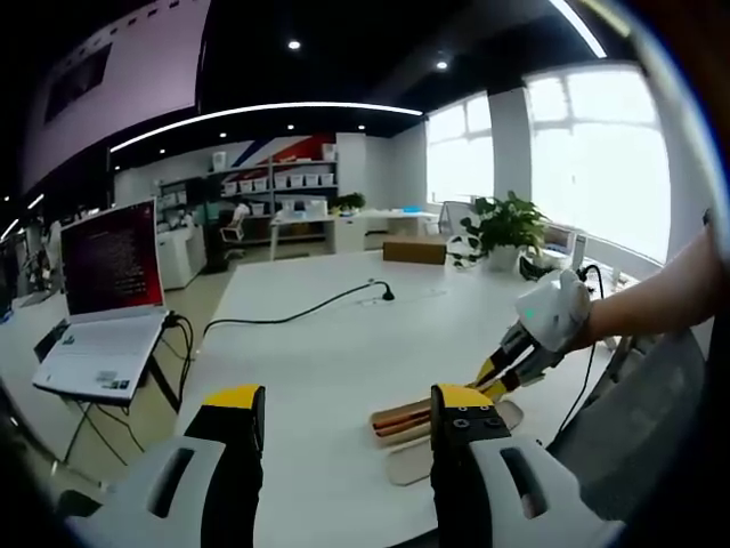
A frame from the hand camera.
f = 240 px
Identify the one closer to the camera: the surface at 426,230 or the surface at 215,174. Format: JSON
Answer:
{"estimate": "surface at 426,230"}
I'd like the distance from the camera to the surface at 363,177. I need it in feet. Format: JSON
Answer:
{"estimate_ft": 18.3}
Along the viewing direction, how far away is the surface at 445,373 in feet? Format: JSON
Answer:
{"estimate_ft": 1.3}
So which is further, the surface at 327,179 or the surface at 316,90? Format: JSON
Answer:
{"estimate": "surface at 327,179"}
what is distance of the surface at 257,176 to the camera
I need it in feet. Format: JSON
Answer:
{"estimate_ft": 15.9}
